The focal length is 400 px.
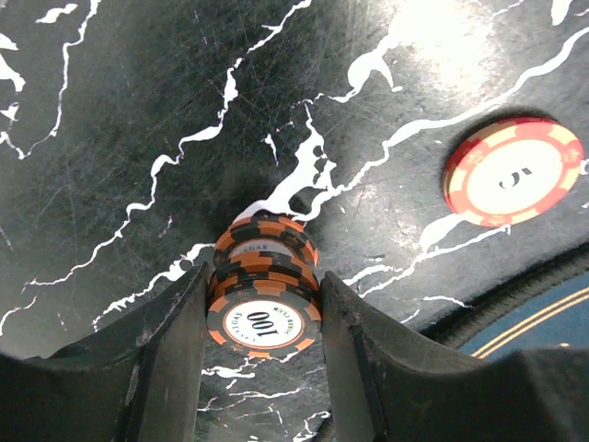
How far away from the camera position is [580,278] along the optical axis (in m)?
0.164

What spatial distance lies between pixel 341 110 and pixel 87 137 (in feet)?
0.267

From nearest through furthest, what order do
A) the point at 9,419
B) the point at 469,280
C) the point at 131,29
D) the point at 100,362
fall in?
the point at 9,419 < the point at 100,362 < the point at 131,29 < the point at 469,280

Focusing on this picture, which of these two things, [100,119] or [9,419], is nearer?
[9,419]

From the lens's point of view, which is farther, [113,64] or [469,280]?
[469,280]

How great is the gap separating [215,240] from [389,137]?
7.4 cm

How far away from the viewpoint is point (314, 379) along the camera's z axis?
222mm

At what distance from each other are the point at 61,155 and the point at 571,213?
0.180 m

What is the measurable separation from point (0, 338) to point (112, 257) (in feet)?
0.315

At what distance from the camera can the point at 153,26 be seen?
0.342ft

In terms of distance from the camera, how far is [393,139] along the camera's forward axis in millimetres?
128

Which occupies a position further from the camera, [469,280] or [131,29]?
[469,280]

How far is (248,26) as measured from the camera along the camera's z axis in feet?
0.346

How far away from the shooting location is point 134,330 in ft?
0.280

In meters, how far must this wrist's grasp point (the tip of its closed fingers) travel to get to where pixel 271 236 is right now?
0.017

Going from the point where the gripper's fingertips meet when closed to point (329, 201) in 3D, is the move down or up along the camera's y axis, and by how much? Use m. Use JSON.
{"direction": "up", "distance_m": 0.026}

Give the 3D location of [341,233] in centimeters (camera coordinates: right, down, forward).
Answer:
(1.8, 0.5, 15.3)

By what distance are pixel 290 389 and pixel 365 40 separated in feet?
0.626

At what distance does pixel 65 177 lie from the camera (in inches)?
5.25

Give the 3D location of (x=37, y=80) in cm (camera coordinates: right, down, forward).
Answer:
(-7.6, -4.1, 11.2)

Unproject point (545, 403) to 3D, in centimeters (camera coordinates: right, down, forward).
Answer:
(2.0, 1.4, 3.2)

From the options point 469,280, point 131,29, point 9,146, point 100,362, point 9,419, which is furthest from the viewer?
point 469,280

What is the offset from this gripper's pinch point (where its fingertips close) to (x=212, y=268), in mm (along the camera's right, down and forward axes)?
(-22, 0, 12)

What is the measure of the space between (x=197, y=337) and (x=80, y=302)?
0.089m

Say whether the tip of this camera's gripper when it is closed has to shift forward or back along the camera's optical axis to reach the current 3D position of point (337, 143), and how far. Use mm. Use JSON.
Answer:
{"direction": "back", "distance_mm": 20}

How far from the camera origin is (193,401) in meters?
0.115

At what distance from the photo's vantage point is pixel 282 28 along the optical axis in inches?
4.18
